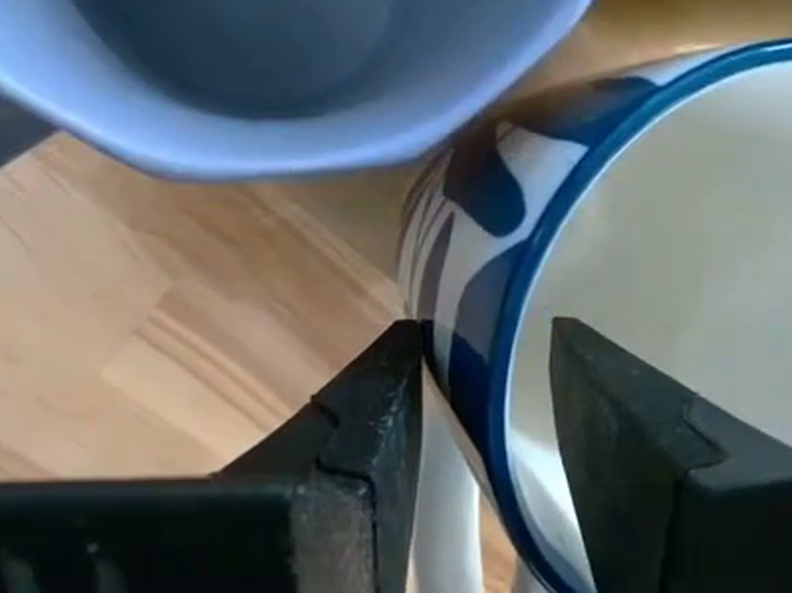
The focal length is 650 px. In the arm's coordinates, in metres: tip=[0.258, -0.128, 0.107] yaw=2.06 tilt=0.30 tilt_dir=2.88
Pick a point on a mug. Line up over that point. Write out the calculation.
Mug: at (249, 36)
Going straight down, the gripper lands at: (389, 244)
Offset right in the picture ≈ -0.042 m
Offset up in the picture ≈ 0.061 m
Picture right, in the arm's axes = (cos(yaw), sin(yaw)) = (cos(2.06), sin(2.06)) = (-0.470, 0.883)
Picture up, in the arm's axes = (-sin(yaw), cos(yaw)) = (-0.883, -0.470)
Move = offset right × picture right + offset up × picture up = -0.042 × (-0.470, 0.883) + 0.061 × (-0.883, -0.470) = (-0.034, -0.066) m
Goal = tip + move = (0.258, -0.128) + (-0.034, -0.066) = (0.224, -0.194) m
Distance to move = √((-0.034)² + (-0.066)²) = 0.074 m
Lined up to begin with (within 0.02 m)? 0.074 ≥ 0.02, so no
